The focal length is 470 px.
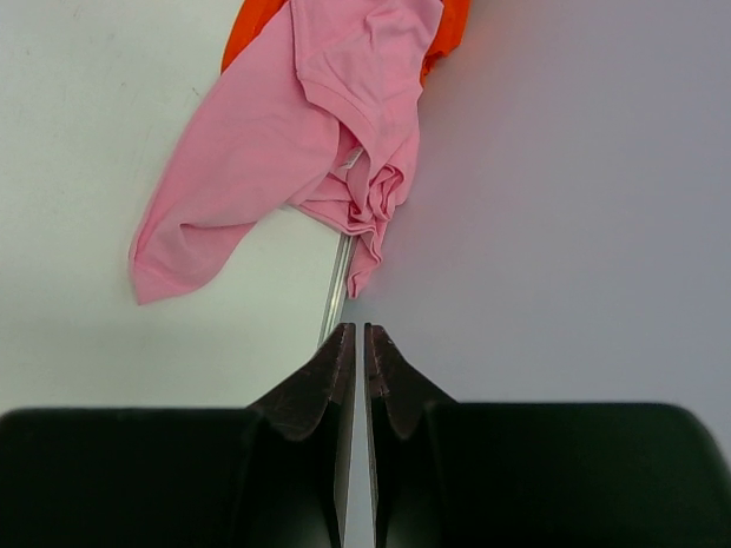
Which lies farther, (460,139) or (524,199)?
(460,139)

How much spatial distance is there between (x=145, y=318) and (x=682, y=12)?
0.48 m

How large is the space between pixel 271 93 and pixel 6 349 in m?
0.27

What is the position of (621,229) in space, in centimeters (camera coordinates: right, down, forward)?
(19.9, -3.5, 36.1)

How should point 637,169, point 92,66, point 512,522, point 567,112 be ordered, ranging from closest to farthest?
1. point 512,522
2. point 92,66
3. point 637,169
4. point 567,112

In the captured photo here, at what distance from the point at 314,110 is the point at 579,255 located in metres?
0.26

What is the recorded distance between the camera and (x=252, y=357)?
411mm

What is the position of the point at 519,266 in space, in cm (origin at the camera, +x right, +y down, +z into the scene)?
(13.6, -0.6, 41.2)

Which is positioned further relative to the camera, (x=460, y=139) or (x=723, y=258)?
(x=460, y=139)

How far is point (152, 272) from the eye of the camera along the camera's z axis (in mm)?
335

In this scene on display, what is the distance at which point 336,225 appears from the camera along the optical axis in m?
0.45

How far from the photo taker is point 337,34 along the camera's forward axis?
1.292ft

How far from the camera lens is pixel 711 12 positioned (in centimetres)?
34.8

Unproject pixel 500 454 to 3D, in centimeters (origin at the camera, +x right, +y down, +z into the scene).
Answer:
(0.9, 1.2, 3.2)

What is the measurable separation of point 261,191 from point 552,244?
0.807ft

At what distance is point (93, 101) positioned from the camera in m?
0.31

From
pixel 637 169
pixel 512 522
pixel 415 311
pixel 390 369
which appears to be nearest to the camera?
pixel 512 522

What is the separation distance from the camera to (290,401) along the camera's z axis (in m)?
0.08

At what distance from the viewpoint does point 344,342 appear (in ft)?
0.40

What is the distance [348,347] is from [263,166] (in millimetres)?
278

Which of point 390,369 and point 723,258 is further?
point 723,258

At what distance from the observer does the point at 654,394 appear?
0.32m

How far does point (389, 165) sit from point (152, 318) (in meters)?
0.26
